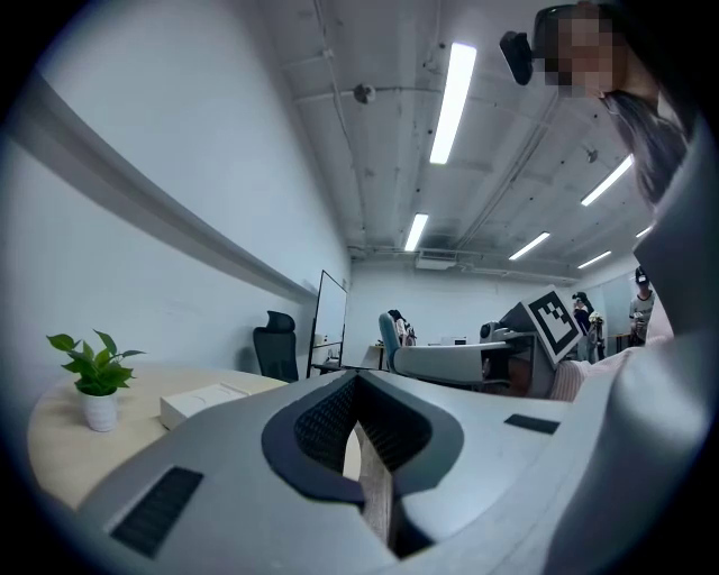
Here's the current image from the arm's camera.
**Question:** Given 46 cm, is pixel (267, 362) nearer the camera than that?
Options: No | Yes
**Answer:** No

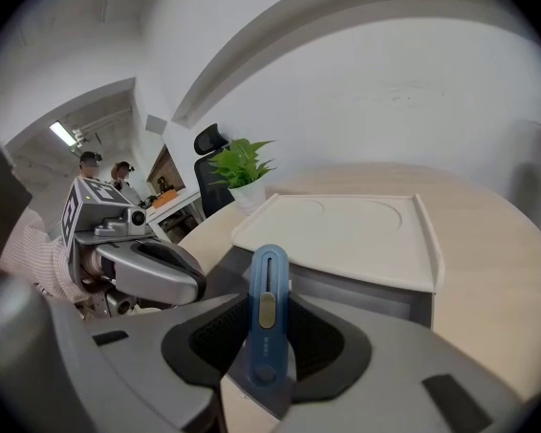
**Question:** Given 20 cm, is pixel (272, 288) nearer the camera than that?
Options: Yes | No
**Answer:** Yes

